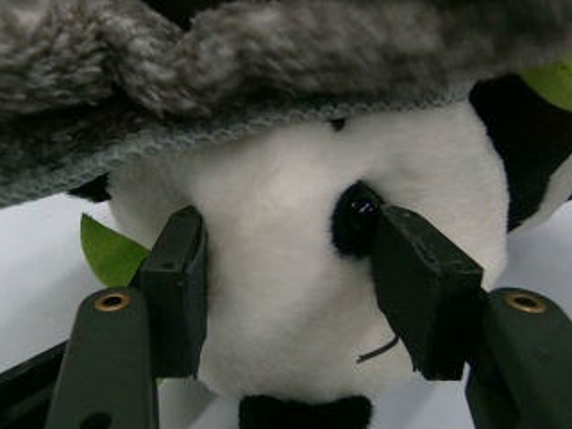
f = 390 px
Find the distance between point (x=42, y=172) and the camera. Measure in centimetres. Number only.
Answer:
8.1
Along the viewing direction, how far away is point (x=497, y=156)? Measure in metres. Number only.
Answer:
0.097
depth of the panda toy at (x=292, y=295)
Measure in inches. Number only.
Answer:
3.3
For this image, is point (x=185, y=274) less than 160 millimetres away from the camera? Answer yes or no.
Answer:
yes
